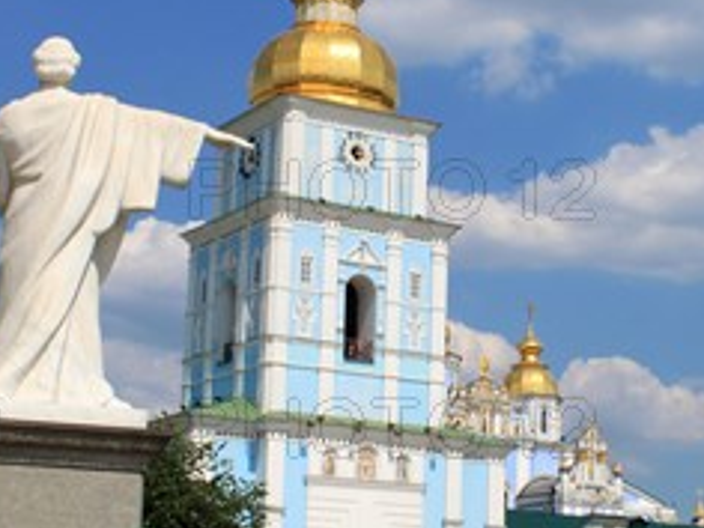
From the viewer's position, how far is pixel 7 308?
12.7 meters

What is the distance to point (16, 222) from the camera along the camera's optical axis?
1281 cm

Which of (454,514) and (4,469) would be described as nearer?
(4,469)

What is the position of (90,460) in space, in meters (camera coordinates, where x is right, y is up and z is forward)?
(-1.66, -1.26, 12.14)

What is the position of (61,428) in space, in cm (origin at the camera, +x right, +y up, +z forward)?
(-183, -104, 1202)

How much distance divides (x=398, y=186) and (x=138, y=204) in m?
59.1

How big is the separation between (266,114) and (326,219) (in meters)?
4.86

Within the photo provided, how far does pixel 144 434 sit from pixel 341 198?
5865cm

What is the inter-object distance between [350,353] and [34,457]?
58615 mm

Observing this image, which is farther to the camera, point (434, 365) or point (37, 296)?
point (434, 365)

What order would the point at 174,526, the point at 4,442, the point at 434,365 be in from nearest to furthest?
the point at 4,442 < the point at 174,526 < the point at 434,365

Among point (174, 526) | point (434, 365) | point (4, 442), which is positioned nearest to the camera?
point (4, 442)

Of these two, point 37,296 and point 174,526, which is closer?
point 37,296

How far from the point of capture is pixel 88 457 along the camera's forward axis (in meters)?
12.1

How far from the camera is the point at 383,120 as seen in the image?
237 ft

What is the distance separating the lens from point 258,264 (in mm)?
70402

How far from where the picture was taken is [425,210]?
72108mm

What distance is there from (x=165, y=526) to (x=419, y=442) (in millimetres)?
12645

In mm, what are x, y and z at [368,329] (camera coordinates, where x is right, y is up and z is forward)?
(627, -2475, 70928)

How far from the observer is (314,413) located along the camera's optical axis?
6817 centimetres

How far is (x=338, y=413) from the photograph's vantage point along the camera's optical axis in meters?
68.5

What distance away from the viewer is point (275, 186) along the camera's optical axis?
6993 centimetres

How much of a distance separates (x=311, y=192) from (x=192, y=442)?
11456 millimetres
